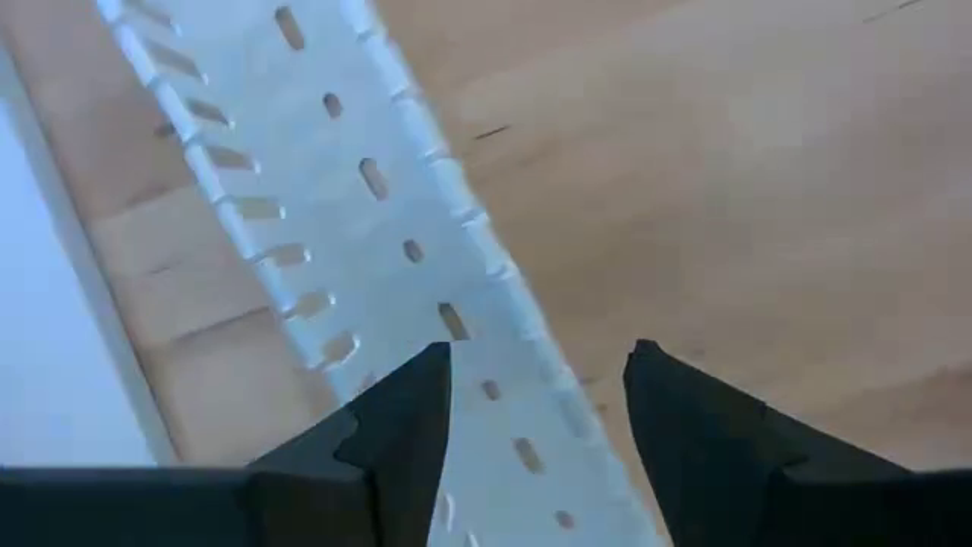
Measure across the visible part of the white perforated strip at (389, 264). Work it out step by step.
Actual size ≈ 7.5 cm
Endpoints: (284, 325), (481, 211)
Size in the image = √((481 - 284)² + (325 - 211)²) = 228 px
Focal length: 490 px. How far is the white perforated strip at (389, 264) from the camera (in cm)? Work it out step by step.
Depth = focal length × actual size / size in the image = 490 × 7.5 / 228 = 16.1 cm
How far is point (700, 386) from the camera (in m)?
0.081
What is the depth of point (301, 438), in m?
0.065
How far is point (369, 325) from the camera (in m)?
0.161
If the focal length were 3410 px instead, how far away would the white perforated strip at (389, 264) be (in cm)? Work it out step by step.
Depth = focal length × actual size / size in the image = 3410 × 7.5 / 228 = 112.2 cm
